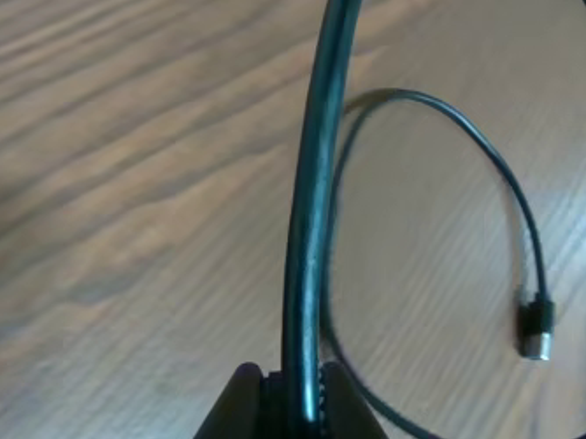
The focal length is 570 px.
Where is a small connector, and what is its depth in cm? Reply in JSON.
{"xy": [539, 309], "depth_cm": 29.0}
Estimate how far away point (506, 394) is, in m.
0.274
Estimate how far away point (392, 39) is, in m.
0.312
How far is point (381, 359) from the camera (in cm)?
24.2
